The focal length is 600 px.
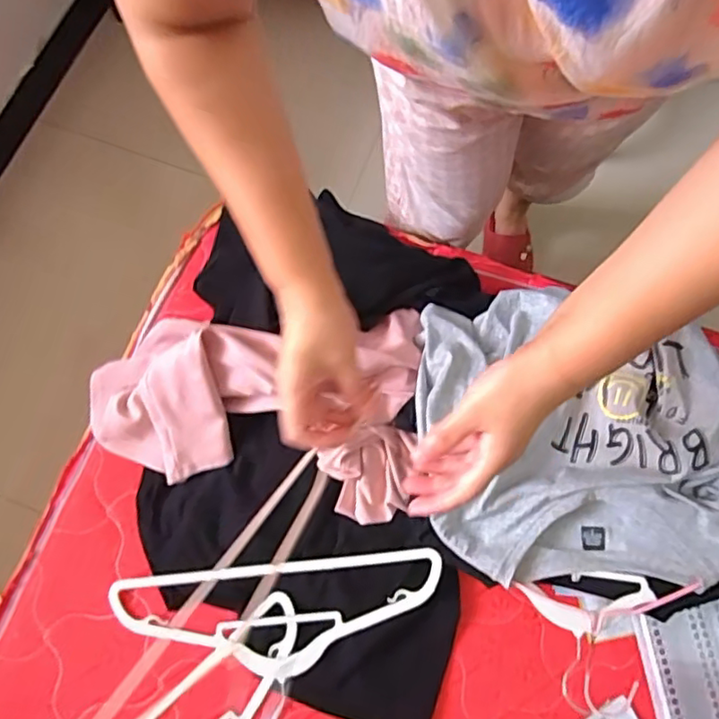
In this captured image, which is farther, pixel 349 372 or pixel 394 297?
pixel 394 297

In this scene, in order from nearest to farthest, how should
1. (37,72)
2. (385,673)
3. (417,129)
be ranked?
(417,129) → (385,673) → (37,72)

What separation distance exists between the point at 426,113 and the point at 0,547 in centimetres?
136.7

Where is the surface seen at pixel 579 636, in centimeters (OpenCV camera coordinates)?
(24.8, 31.1, 68.6)

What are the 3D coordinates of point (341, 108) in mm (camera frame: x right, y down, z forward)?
(-40, -558, 1306)

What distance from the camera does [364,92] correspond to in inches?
51.48

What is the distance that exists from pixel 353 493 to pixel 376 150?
86.2 cm

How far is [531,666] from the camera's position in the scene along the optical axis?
750 mm

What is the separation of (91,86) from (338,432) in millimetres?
1328

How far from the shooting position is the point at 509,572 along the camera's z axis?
70.7cm

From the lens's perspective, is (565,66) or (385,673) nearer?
(565,66)

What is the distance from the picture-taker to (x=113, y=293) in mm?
1503

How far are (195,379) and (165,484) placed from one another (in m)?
0.16

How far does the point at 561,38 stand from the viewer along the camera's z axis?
289 millimetres

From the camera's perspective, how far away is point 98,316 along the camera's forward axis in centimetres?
149.8

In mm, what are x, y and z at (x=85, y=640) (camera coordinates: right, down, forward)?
(-333, 341, 763)

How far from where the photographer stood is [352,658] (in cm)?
74.5

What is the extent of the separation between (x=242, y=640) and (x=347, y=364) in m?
0.47

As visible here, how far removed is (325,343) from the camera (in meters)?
0.45

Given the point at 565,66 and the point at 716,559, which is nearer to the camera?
the point at 565,66

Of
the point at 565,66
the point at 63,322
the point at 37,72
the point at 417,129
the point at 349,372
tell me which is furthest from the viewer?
the point at 63,322

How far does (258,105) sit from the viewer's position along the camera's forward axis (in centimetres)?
43.3

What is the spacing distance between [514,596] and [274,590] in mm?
305
